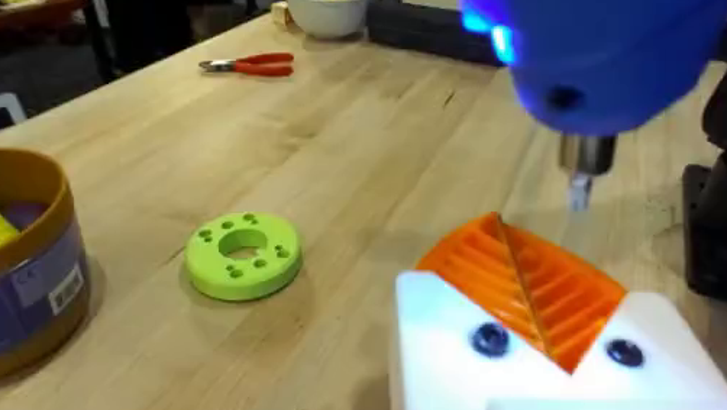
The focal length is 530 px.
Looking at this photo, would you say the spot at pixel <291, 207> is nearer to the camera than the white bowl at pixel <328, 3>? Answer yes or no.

Yes

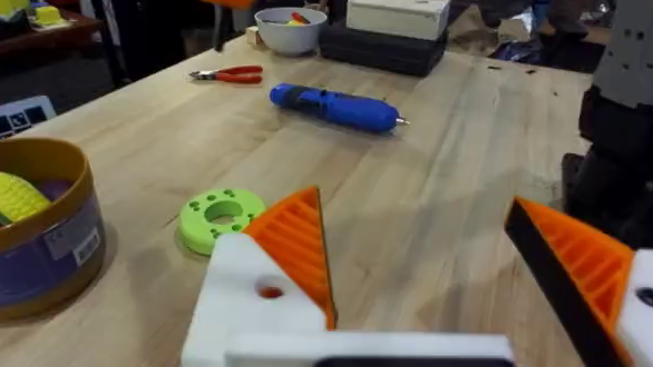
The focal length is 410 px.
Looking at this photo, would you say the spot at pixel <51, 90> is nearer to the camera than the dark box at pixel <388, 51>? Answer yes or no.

No

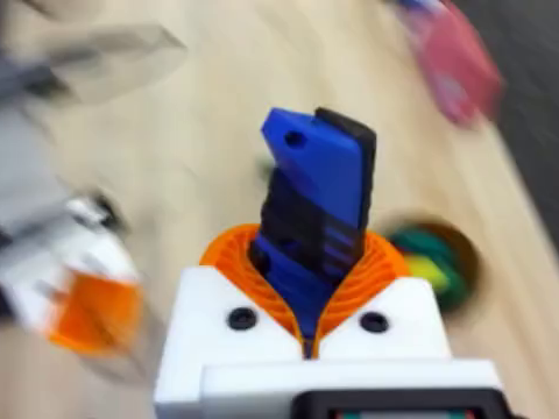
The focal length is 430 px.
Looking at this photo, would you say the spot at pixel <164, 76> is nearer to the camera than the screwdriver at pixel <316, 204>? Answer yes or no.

No

